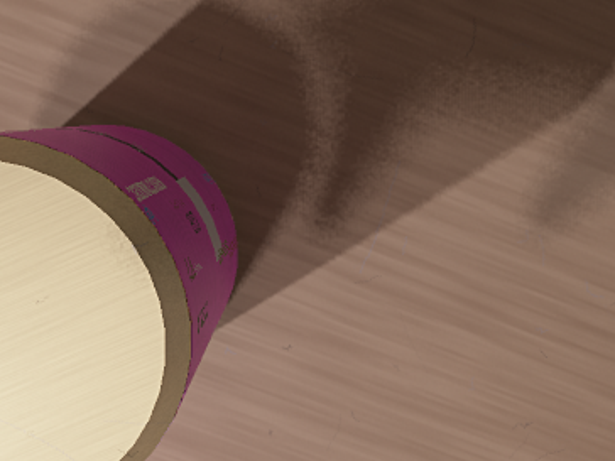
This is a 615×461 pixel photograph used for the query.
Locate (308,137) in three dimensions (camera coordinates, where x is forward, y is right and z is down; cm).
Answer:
(26.7, 0.0, -2.7)

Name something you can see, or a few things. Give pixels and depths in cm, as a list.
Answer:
- can (10, 314): 16.2 cm

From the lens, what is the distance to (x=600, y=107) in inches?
10.44

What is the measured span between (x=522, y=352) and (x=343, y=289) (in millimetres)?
59

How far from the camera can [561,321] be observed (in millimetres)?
274

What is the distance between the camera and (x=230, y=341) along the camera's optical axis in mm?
276

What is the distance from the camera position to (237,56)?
0.264m

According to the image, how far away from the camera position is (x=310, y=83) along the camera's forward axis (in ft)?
0.870

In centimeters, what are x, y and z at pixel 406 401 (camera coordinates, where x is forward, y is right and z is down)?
(27.8, 3.1, 5.3)

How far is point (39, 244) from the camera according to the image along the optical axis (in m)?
0.161

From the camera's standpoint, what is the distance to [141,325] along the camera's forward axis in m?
0.162

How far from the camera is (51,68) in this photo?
265mm

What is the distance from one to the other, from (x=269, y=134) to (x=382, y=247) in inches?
1.89
